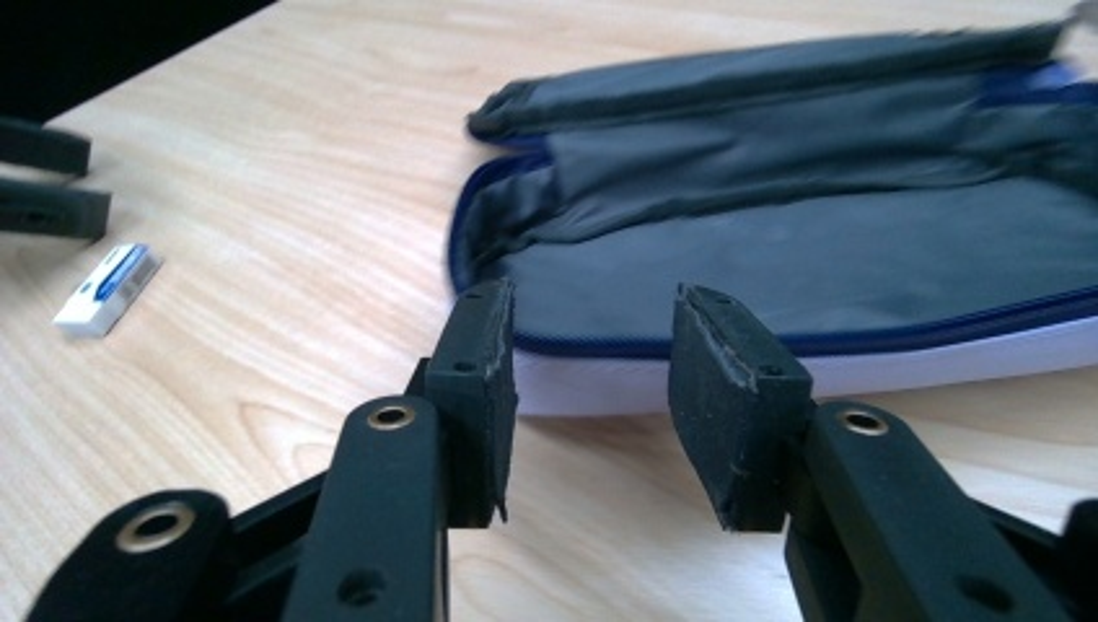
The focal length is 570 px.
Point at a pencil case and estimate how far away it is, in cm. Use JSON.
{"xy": [848, 177], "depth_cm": 21.3}
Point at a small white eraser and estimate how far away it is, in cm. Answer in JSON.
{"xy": [112, 286], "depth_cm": 22.9}
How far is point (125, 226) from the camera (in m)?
0.277
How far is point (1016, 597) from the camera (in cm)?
4.5
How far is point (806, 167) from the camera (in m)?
0.215
